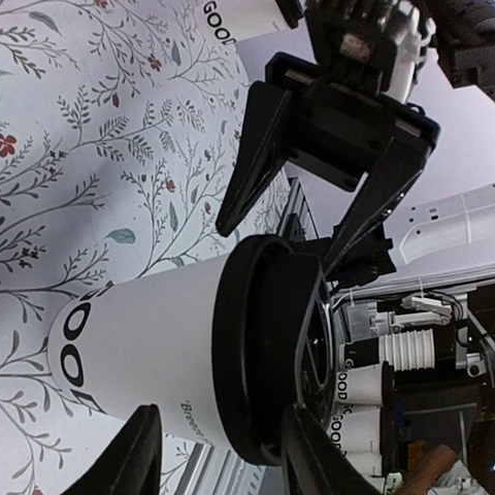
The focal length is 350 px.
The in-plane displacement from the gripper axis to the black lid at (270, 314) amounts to 1.4 cm right and 2.5 cm up.
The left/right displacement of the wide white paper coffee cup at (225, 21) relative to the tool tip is 0.3 cm right.
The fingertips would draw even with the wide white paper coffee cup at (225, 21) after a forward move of 38.0 cm.
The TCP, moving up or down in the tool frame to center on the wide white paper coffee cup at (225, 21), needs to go 16.9 cm up.
